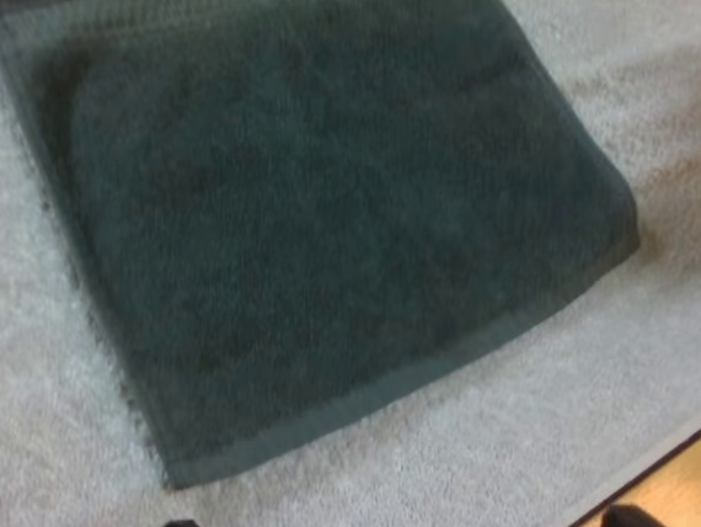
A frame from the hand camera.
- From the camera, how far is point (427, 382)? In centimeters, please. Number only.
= 34.3
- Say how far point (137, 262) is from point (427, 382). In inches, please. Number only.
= 5.5
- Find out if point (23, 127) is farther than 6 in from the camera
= yes
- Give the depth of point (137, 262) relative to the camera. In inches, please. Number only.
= 12.6
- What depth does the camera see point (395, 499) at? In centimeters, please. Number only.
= 32.1
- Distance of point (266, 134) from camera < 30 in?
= yes
